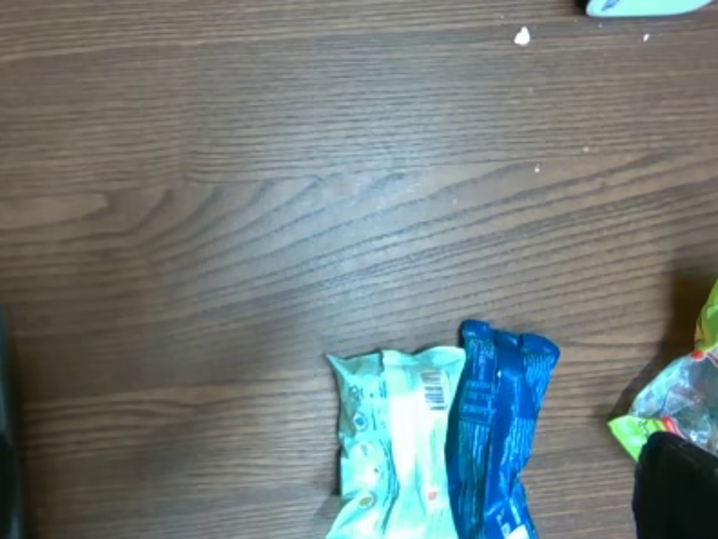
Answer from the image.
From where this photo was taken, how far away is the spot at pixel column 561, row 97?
40.4 cm
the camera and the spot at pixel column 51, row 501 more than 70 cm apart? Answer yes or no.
No
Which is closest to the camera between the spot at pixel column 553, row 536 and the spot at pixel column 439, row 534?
The spot at pixel column 439, row 534
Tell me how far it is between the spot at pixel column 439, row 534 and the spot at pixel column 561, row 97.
29.1 cm
